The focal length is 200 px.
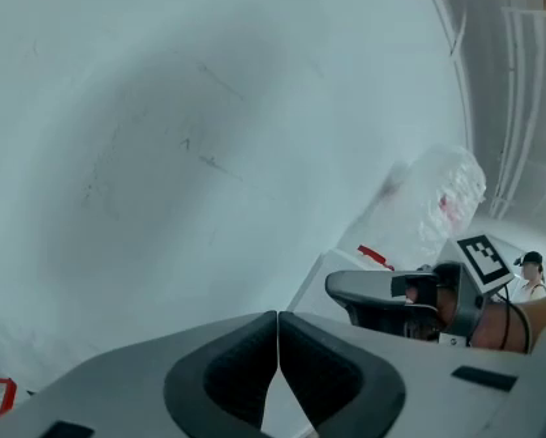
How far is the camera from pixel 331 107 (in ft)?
1.386

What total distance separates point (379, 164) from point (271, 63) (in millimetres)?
462

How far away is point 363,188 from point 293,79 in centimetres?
39.3

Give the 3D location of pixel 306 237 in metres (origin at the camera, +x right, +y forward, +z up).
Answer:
(0.091, 0.531, -0.050)

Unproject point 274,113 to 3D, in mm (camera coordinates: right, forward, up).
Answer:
(4, 361, 209)

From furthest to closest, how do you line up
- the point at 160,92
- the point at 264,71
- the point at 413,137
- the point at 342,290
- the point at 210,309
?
the point at 413,137, the point at 210,309, the point at 264,71, the point at 160,92, the point at 342,290

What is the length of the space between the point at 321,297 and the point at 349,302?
0.455 meters

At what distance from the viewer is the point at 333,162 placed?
486 mm

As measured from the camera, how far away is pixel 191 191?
0.335 meters

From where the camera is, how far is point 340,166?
0.504 meters

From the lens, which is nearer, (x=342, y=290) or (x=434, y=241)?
(x=342, y=290)

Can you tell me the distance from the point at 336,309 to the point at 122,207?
613mm

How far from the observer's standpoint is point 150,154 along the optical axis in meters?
0.278

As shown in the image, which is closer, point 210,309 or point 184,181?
point 184,181

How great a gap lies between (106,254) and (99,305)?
0.405 ft

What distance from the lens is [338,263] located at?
0.560m

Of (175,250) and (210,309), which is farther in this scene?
(210,309)

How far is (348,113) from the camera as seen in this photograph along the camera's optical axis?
0.454 meters

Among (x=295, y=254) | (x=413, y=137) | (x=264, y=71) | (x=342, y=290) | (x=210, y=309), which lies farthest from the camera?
(x=413, y=137)

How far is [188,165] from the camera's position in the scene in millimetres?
317

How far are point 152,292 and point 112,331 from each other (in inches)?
5.78

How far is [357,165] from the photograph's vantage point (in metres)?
0.537

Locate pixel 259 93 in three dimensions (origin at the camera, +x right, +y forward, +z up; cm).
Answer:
(-2.5, 33.1, 23.4)
